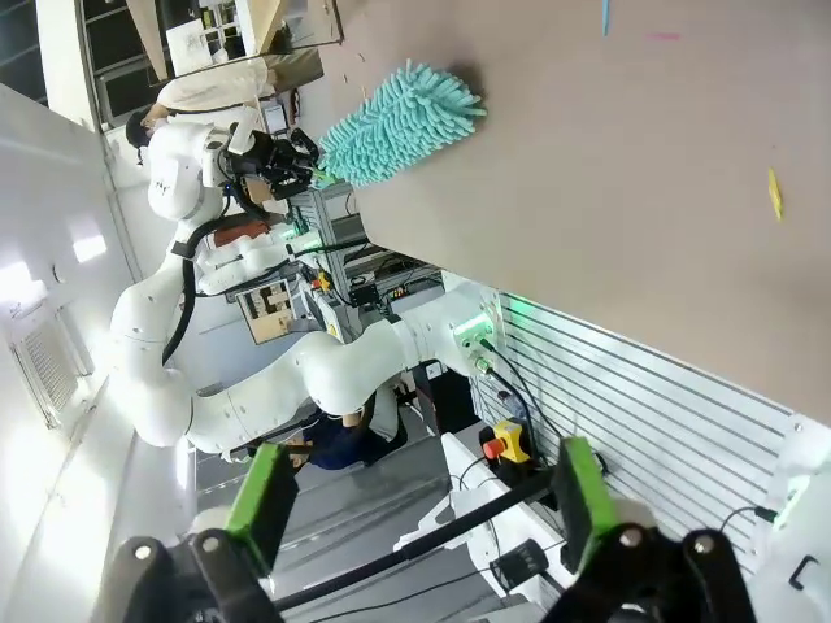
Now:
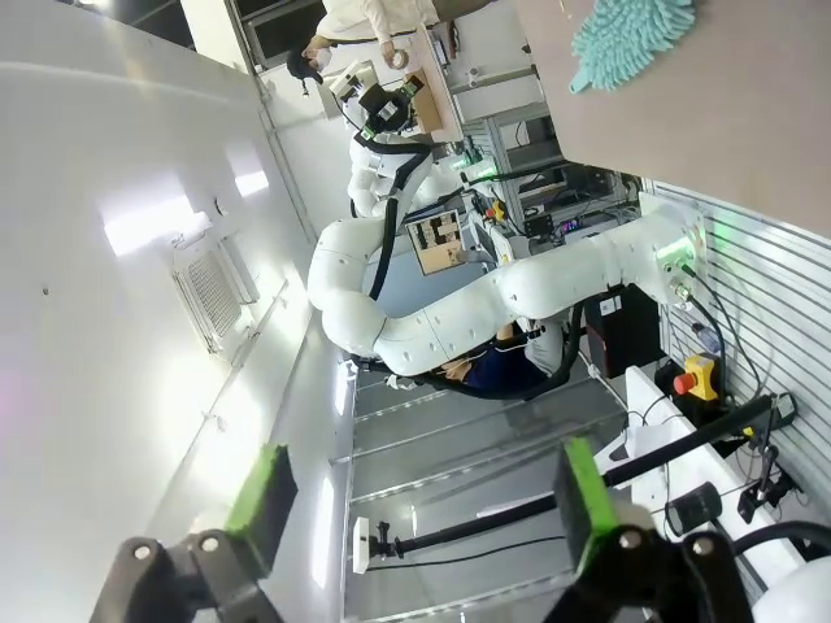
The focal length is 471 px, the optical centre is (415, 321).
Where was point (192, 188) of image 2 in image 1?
[31, 254]
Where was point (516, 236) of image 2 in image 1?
[341, 306]
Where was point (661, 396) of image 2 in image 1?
[475, 461]
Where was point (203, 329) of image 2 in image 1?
[41, 403]
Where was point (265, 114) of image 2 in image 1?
[107, 176]
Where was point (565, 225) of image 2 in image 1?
[391, 292]
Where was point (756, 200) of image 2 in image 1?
[529, 287]
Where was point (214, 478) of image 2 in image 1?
[64, 558]
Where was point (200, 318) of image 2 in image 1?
[38, 392]
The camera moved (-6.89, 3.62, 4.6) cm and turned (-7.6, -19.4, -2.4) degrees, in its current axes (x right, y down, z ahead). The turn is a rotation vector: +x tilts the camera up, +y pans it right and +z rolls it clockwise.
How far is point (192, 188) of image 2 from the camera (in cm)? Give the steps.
In image 1: (31, 254)
Lens distortion: too large to triangulate
Estimated depth ≈ 343.4 cm
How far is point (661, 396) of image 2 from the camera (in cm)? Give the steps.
In image 1: (475, 461)
Lens distortion: too large to triangulate
Estimated depth ≈ 98.3 cm
